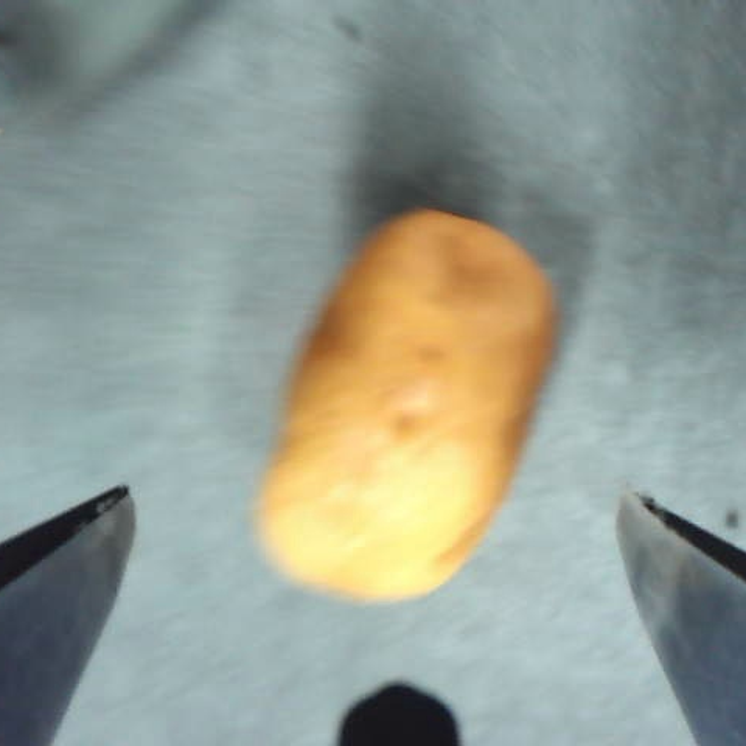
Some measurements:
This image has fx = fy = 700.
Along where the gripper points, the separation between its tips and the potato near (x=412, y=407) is 0.8 inches.
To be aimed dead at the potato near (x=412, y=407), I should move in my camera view up.
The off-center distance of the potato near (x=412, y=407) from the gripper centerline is 0.2 inches to the right.
